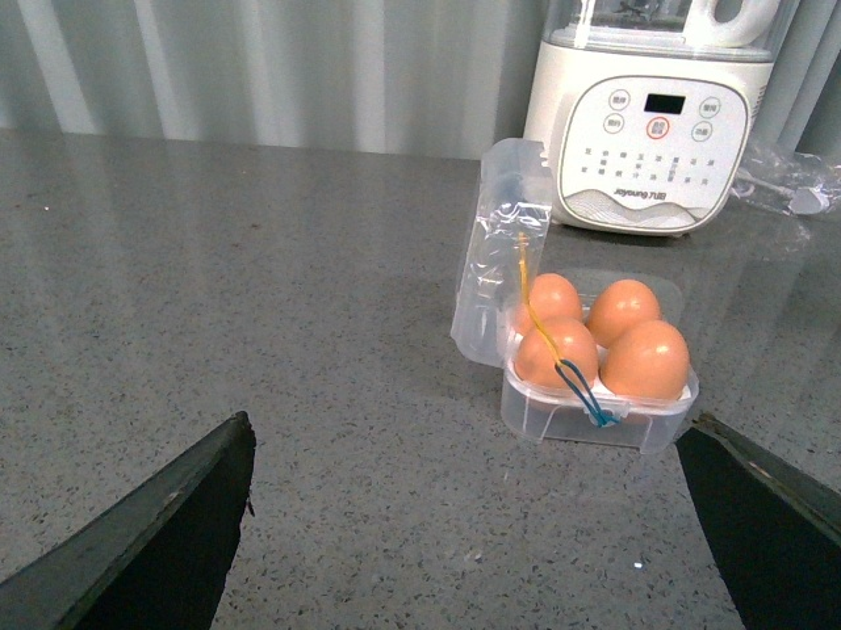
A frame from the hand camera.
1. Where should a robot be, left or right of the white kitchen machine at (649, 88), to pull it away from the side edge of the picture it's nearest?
Left.
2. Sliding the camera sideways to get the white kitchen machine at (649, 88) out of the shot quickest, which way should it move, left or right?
Left.
